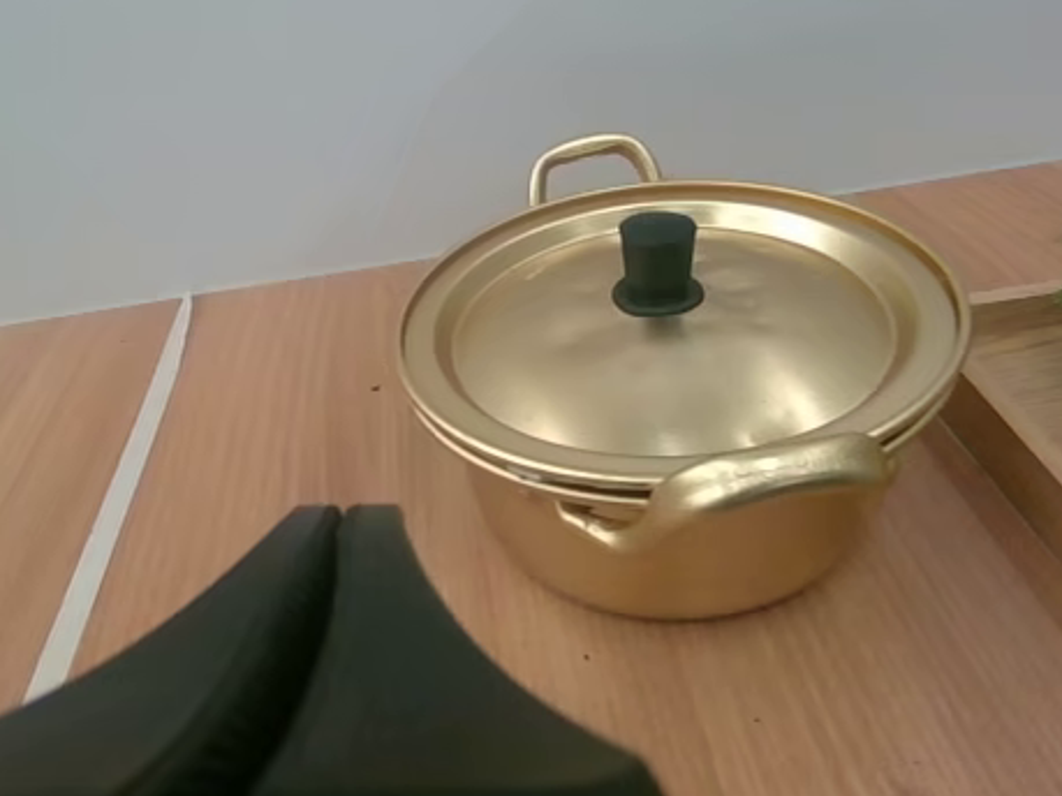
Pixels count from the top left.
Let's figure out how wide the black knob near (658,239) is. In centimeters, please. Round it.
2 centimeters.
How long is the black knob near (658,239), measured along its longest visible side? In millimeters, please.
31 millimeters.
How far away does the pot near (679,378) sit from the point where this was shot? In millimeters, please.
248 millimeters.
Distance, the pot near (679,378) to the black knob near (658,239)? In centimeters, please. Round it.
4 centimeters.
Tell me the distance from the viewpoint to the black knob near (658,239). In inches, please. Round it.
10 inches.
